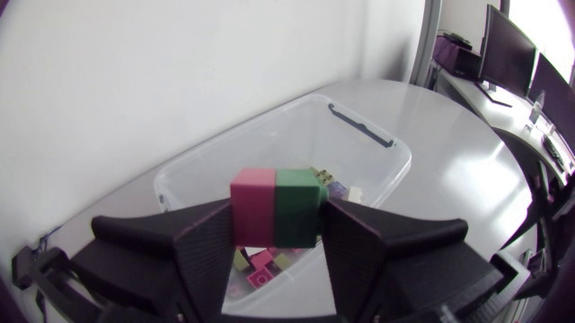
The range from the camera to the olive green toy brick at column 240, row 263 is 266 mm.
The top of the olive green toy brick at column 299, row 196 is 270 mm above the table.
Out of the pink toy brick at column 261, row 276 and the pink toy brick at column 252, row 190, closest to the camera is the pink toy brick at column 252, row 190.
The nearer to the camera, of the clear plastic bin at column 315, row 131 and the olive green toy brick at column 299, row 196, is the olive green toy brick.
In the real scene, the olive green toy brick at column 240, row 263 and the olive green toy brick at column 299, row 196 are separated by 245 mm, point to point.
